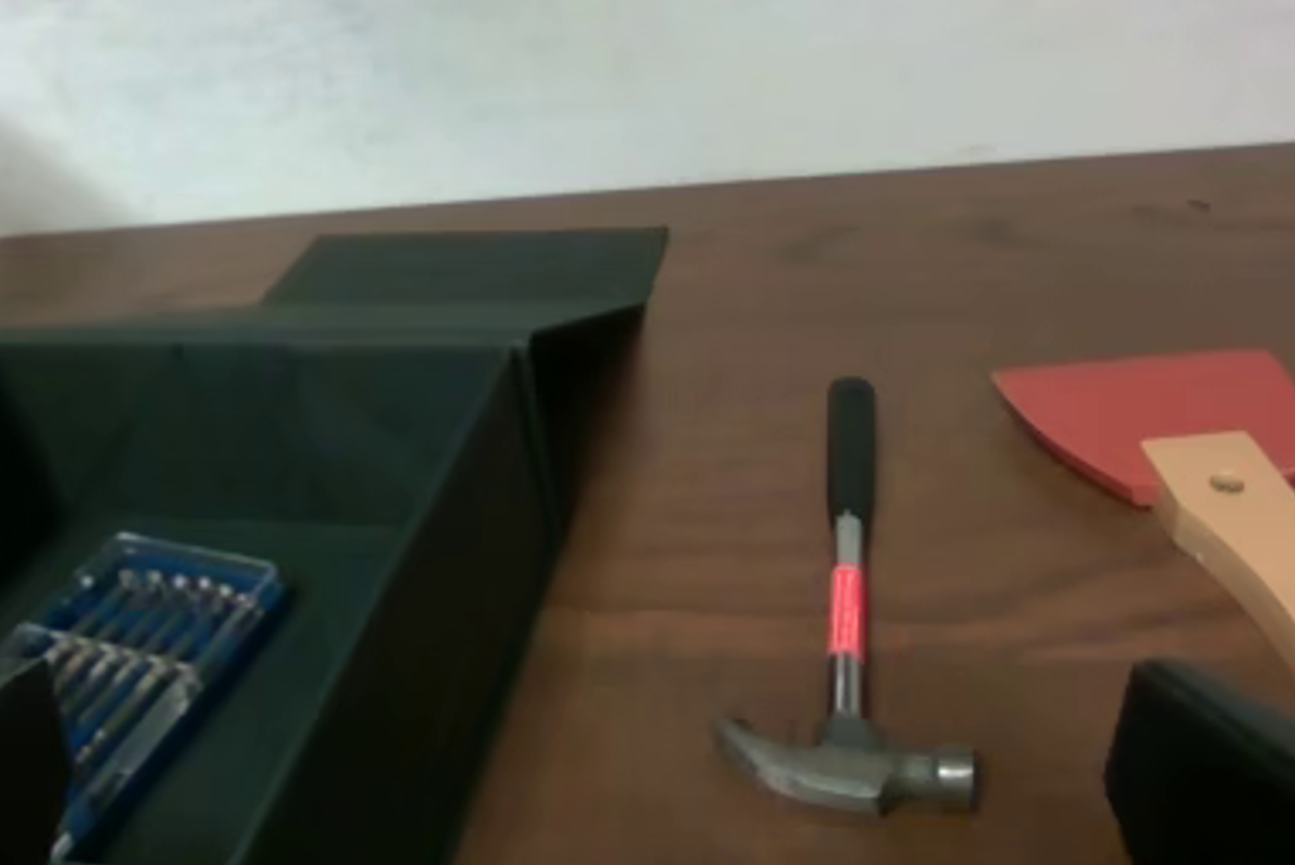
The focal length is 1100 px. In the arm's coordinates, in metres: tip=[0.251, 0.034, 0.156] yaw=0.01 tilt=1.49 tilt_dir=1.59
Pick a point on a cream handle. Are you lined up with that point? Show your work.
Cream handle: pixel (1225, 507)
Spot straight below the gripper: below the image
Error right in the image ≈ 0.167 m
Error up in the image ≈ 0.192 m
Image right, in the arm's axes = (cos(yaw), sin(yaw)) = (cos(0.01), sin(0.01)) = (1.000, 0.010)
Image up, in the arm's axes = (-sin(yaw), cos(yaw)) = (-0.010, 1.000)
Move = error right × image right + error up × image up = 0.167 × (1.000, 0.010) + 0.192 × (-0.010, 1.000) = (0.165, 0.194) m
Target = tip + move = (0.251, 0.034) + (0.165, 0.194) = (0.416, 0.228) m
Distance to move = √(0.165² + 0.194²) = 0.255 m
Lined up (within 0.02 m)? 0.255 ≥ 0.02, so no
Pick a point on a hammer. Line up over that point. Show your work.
Hammer: pixel (849, 775)
Spot straight below the gripper: below the image
Error right in the image ≈ 0.041 m
Error up in the image ≈ 0.118 m
Image right, in the arm's axes = (cos(yaw), sin(yaw)) = (cos(0.01), sin(0.01)) = (1.000, 0.010)
Image up, in the arm's axes = (-sin(yaw), cos(yaw)) = (-0.010, 1.000)
Move = error right × image right + error up × image up = 0.041 × (1.000, 0.010) + 0.118 × (-0.010, 1.000) = (0.040, 0.118) m
Target = tip + move = (0.251, 0.034) + (0.040, 0.118) = (0.291, 0.152) m
Distance to move = √(0.040² + 0.118²) = 0.125 m
Lined up before the move (within 0.02 m)? 0.125 ≥ 0.02, so no
